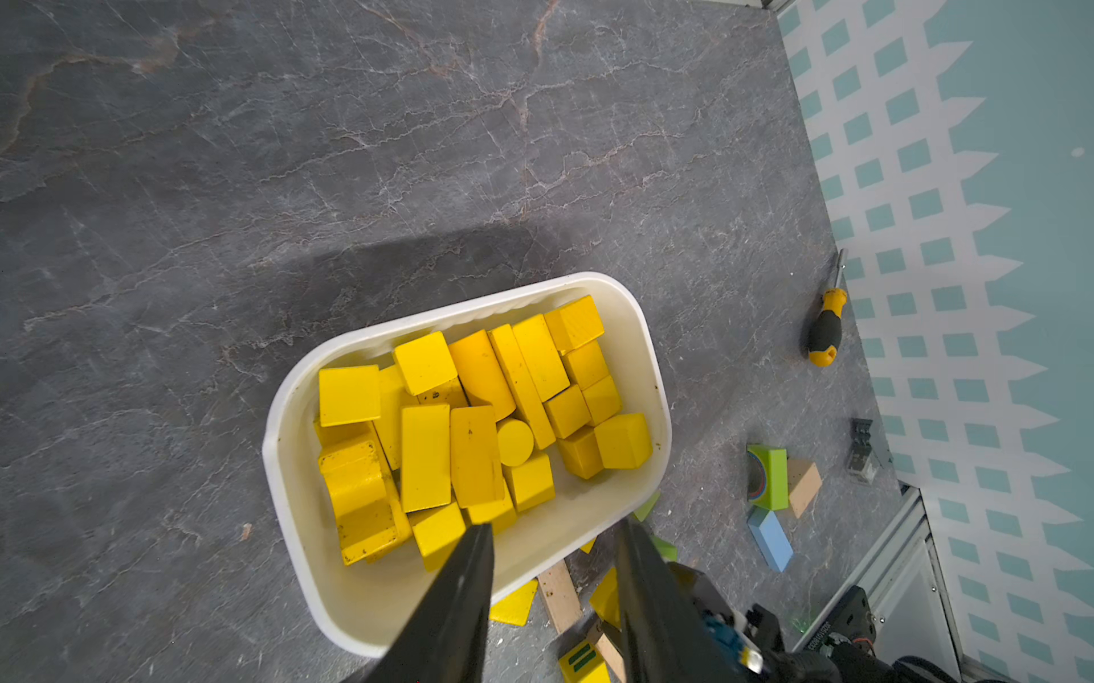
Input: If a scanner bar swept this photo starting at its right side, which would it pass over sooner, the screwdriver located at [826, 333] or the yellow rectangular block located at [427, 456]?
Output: the screwdriver
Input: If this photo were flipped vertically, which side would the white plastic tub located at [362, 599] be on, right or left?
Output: left
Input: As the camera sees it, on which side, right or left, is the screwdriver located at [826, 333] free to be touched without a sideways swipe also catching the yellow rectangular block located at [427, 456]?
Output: right
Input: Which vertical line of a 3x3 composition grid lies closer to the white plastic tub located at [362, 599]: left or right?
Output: left
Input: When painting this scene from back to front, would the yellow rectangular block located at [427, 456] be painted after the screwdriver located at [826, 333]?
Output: yes
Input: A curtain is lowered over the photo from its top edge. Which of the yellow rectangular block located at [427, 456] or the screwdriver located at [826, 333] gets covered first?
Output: the screwdriver
